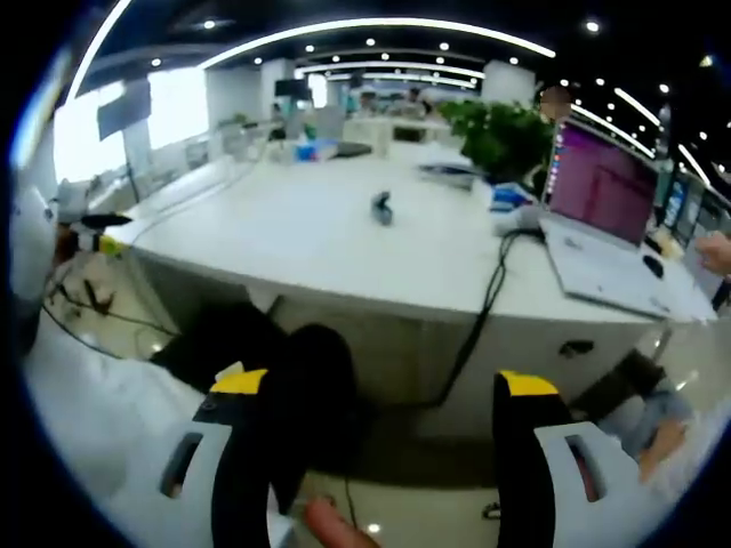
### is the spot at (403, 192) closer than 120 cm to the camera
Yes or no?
Yes.

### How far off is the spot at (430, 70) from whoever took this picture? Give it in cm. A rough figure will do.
Roughly 434 cm from the viewpoint.

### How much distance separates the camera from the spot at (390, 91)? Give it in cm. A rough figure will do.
Depth: 471 cm.

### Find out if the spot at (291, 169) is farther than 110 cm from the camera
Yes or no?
No.

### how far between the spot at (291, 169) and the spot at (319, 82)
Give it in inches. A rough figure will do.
Roughly 217 in.

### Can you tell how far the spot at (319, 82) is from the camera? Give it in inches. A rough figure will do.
Roughly 172 in.

